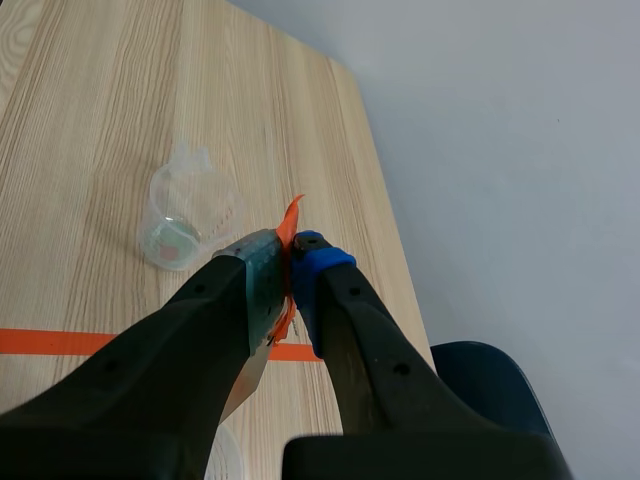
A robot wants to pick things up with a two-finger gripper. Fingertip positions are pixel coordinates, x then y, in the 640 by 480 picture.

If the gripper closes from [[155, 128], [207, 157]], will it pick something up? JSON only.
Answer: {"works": false, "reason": "misses"}

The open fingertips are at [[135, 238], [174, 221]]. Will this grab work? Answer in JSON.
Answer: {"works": true}

